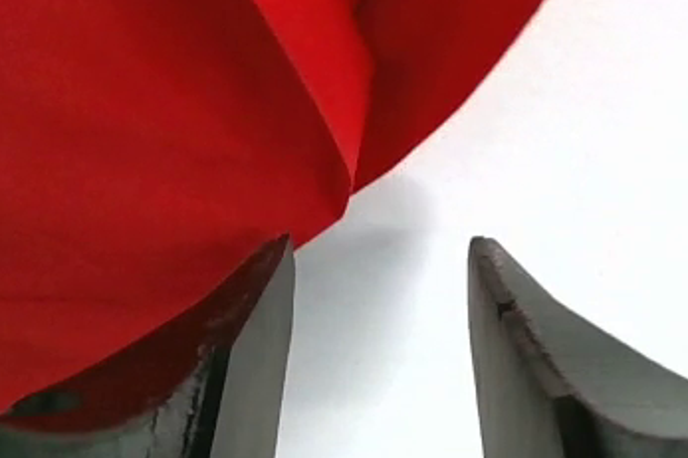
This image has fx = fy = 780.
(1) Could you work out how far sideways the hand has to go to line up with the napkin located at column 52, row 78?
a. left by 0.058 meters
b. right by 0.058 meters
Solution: a.
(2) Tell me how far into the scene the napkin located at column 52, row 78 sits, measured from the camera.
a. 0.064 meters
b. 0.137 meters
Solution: b.
